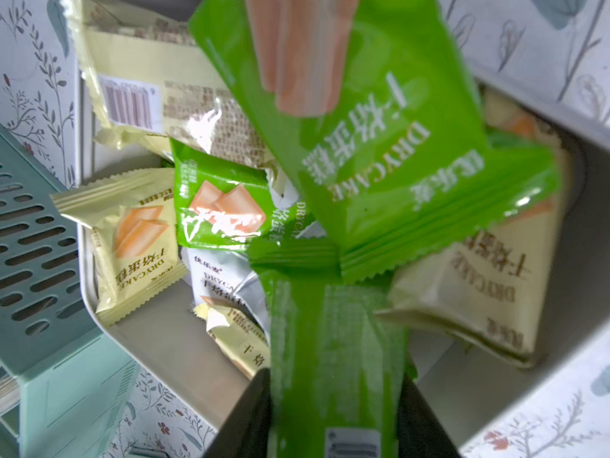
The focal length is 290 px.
<question>Camera-to-pixel (82, 351) range?</question>
<answer>0.196 m</answer>
<question>What is the distance between the camera and pixel (256, 73)?</question>
<answer>0.068 m</answer>
<question>Distance from pixel (284, 417) to pixel (582, 65)?</question>
<answer>0.139 m</answer>
<question>What is the distance between pixel (256, 73) and pixel (213, 119), measured point to point?</question>
<answer>0.035 m</answer>
<question>Checking: how far is pixel (99, 176) from my camera right now?</question>
<answer>0.150 m</answer>
<question>For my depth test, please say which of pixel (158, 274) and pixel (213, 119) is the farther object.</question>
<answer>pixel (158, 274)</answer>
<question>How much distance lies between pixel (99, 176) and pixel (158, 274), point to point?</question>
<answer>0.066 m</answer>
